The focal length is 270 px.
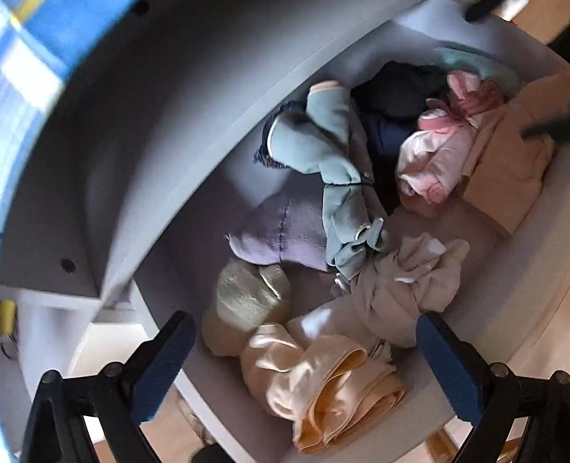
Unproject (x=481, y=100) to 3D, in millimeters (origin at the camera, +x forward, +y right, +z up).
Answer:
(166, 172, 118)

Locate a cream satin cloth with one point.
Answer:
(329, 391)

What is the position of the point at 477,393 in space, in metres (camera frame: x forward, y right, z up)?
(0.051, 0.055, -0.047)

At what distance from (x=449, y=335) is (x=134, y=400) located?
111mm

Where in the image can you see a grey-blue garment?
(333, 159)

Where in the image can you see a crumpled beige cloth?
(411, 279)

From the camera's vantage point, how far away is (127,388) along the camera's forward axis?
0.192 feet

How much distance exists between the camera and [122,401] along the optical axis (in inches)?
2.04

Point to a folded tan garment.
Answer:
[505,167]

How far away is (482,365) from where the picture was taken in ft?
0.198

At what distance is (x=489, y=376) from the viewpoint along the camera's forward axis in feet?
0.177

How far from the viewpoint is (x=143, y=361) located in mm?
73

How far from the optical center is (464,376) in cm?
6.0

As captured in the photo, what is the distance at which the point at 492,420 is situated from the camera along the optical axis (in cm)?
3.7

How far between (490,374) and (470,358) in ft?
0.035

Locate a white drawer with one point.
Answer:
(535, 279)

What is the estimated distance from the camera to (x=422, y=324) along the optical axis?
99 millimetres
